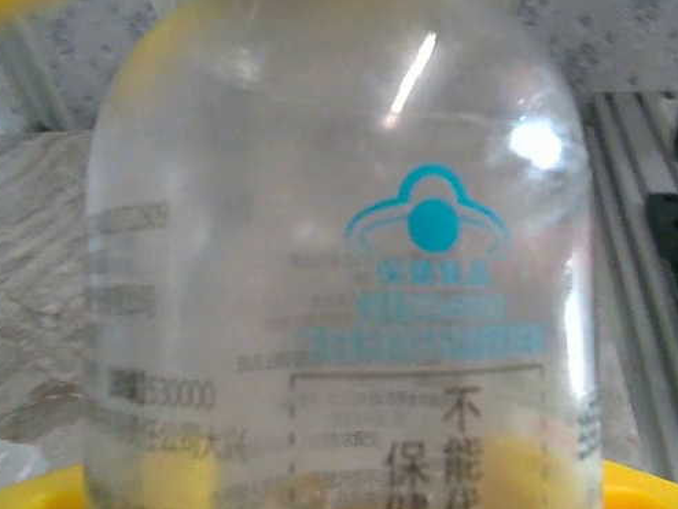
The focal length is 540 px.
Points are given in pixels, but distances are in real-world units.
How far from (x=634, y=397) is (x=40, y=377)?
37.8 centimetres

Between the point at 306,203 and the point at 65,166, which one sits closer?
the point at 306,203

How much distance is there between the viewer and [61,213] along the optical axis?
1.755 ft

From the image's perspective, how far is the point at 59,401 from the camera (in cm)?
34.5

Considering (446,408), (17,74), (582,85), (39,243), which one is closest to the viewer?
(446,408)

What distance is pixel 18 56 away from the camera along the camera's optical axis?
717mm

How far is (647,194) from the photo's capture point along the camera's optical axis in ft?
1.46

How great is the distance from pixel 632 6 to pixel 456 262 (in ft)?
2.01

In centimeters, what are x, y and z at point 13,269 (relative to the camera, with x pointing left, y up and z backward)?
(28.6, -1.3, -46.7)

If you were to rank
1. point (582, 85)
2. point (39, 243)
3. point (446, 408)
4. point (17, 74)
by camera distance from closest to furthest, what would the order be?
point (446, 408) → point (39, 243) → point (582, 85) → point (17, 74)

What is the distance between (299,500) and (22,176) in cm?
67.6

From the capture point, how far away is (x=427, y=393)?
0.05 m

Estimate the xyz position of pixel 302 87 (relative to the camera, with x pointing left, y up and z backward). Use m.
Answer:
(0.004, 0.017, -0.057)

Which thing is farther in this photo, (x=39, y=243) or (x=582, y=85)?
(x=582, y=85)

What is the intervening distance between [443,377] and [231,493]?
22mm

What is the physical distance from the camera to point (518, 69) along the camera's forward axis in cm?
6.2

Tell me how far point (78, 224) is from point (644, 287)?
0.49 m

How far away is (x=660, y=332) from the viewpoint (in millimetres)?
339

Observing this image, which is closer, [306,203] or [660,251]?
[306,203]

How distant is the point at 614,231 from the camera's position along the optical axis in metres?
0.43

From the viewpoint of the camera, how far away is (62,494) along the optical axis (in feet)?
0.23

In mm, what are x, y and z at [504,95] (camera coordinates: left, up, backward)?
(-18, 18, -60)

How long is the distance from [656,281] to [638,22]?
32.2 centimetres
